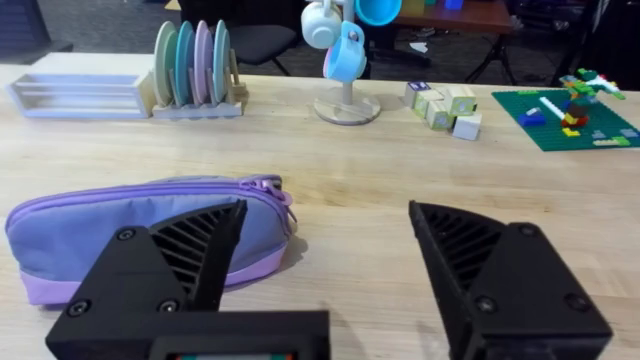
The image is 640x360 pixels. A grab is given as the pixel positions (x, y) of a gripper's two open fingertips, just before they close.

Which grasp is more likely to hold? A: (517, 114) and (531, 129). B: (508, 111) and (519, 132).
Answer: A

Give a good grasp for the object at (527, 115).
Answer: [[521, 110], [540, 134]]

